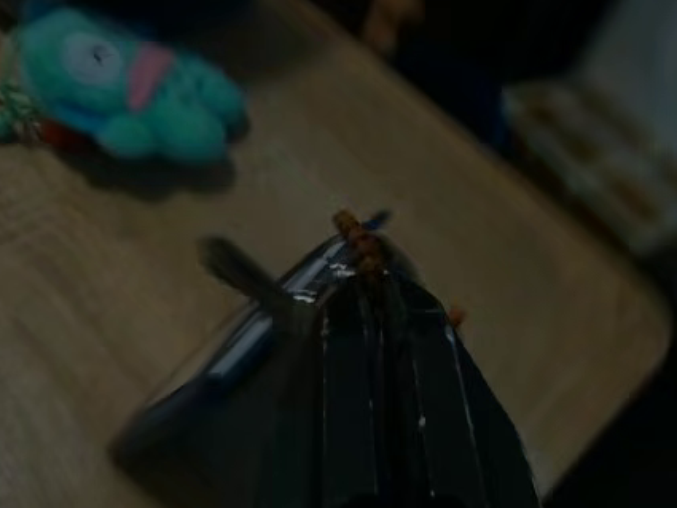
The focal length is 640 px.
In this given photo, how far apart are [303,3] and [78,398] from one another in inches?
11.28

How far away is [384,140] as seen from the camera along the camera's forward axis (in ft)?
1.14

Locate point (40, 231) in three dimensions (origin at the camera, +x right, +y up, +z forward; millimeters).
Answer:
(-123, 9, 265)

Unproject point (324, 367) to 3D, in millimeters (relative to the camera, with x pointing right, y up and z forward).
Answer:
(-2, -14, 79)

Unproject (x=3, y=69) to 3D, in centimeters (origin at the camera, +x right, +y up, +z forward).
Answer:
(-16.5, 9.1, 31.1)

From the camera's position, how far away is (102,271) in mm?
261

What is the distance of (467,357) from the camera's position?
85 mm

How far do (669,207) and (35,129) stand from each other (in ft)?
3.50

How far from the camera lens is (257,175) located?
1.022 ft

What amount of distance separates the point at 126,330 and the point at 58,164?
0.09 metres

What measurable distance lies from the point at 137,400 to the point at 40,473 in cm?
3.8

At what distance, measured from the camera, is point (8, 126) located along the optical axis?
286mm

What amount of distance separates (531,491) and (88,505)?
0.18 meters

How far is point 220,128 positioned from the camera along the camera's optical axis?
29.1 centimetres

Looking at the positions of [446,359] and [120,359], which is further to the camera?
[120,359]

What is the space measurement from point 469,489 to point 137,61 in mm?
259

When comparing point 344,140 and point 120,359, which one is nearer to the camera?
point 120,359

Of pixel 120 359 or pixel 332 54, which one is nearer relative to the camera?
pixel 120 359

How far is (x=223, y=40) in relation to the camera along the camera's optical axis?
1.202 ft

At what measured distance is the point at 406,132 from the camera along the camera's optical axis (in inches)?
14.02

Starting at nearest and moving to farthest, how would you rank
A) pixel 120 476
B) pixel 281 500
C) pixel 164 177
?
pixel 281 500
pixel 120 476
pixel 164 177

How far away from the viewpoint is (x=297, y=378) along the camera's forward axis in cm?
8.2

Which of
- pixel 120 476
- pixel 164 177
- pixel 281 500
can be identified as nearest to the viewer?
pixel 281 500
